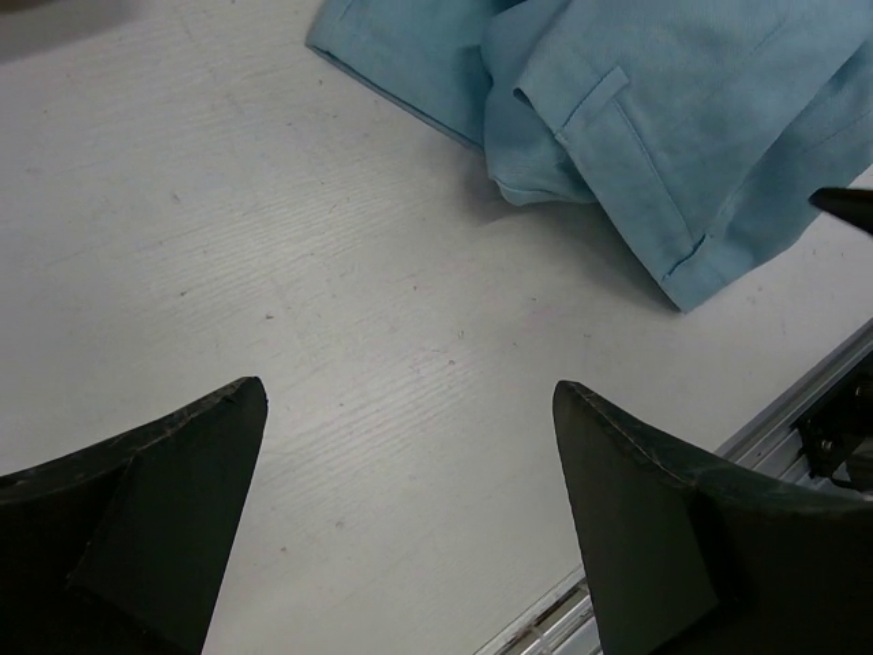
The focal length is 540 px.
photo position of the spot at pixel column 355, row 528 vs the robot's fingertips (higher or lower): lower
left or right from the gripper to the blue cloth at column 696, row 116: right
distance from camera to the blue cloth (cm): 33.5
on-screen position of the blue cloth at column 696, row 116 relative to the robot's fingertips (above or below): above
